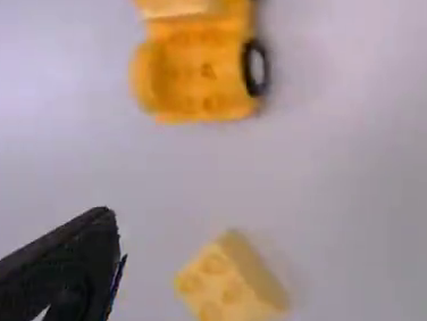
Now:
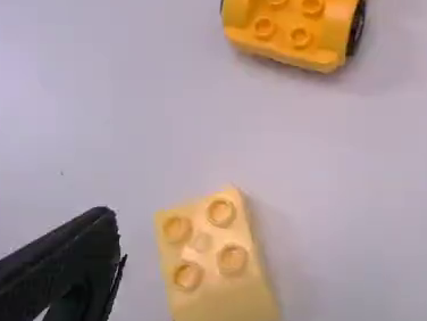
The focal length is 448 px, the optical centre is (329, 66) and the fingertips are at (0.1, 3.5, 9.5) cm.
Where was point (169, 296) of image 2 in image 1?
out of view
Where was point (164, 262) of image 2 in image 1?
[191, 309]
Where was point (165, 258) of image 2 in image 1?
[191, 306]
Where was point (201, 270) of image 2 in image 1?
[215, 305]
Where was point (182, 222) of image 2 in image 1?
[192, 279]
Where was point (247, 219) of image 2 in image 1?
[232, 262]
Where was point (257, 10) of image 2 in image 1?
[167, 93]
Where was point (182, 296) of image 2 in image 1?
out of view
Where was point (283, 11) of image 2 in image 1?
[189, 82]
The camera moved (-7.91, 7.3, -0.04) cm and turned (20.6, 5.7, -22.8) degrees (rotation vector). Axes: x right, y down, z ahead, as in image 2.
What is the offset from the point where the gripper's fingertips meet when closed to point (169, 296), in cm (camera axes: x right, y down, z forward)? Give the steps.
Match in image 1: out of view, so can't triangulate
Depth ~ 14.9 cm
Right of the camera = (x - centre x) * depth / focal length = (169 - 329) * 14.9 / 448 = -5.3 cm
Down from the camera = (y - centre y) * depth / focal length = (296 - 66) * 14.9 / 448 = 7.6 cm
From the fingertips = (right, down, depth) - fingertips = (-5.3, 7.6, 14.9) - (0.1, 3.5, 9.5) = (-5.4, 4.1, 5.4) cm
Between the fingers? no
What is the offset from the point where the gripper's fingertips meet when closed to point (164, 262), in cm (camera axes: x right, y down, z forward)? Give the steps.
Match in image 1: (191, 309)
Lens distortion: small
With the camera's turn undone = (191, 309) rotated by (-20.6, -5.7, 22.8) degrees = (-66, 476)
Parallax in x = -66 - 164 = -230 px
Pixels from centre = -66 - 329 = -395 px
Depth = (focal length * move right - pixels from centre * move ahead) / parallax = (448 * (-7.91) - (-395) * (-0.04)) / (-230) = (-3543.68 - 15.8) / (-230) = -3559.48 / (-230) = 15.5 cm
Right of the camera = (x - centre x) * depth / focal length = (164 - 329) * 15.5 / 448 = -5.7 cm
Down from the camera = (y - centre y) * depth / focal length = (262 - 66) * 15.5 / 448 = 6.8 cm
From the fingertips = (right, down, depth) - fingertips = (-5.7, 6.8, 15.5) - (0.1, 3.5, 9.5) = (-5.8, 3.3, 6.0) cm
Between the fingers? no
